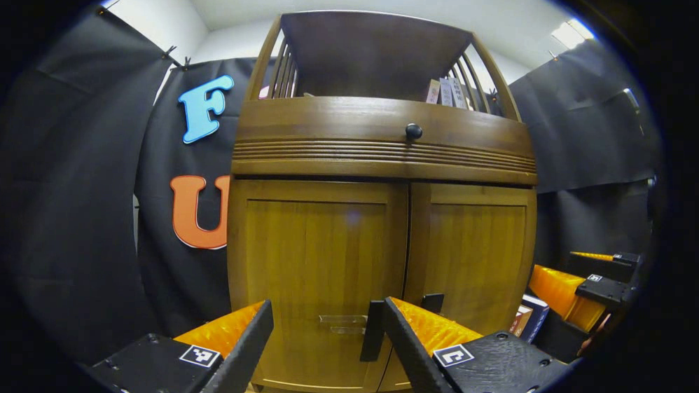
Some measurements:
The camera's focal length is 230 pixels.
What distance is the shoe cabinet at column 378, row 229 from the camera at? Tell me briefly.
Answer:
Close to 12.4 inches.
Depth to point column 188, row 177, please. Tell me briefly.
Answer:
Estimated at 26.1 inches.
i need the depth for point column 373, row 39
Tell me briefly.
Answer:
The depth is 21.8 inches.
Hey, which is nearer the camera, point column 206, row 163 or point column 509, row 157? Tell me briefly.
Answer:
Point column 509, row 157 is in front.
What's the length of the vector from point column 206, row 163 to point column 509, row 157? Tell me briefly.
Answer:
Around 35.3 inches, point to point.
How far is the shoe cabinet at column 378, row 229 located from point column 439, row 183? Tell me briefly.
Answer:
Just about 5.0 inches.
